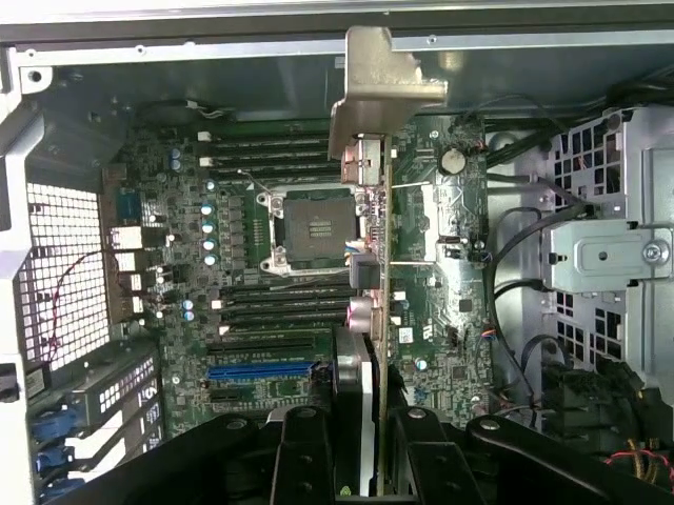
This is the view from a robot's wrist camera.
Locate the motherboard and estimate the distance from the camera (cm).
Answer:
(263, 274), 35 cm
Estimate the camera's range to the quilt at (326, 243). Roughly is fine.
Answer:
not in view
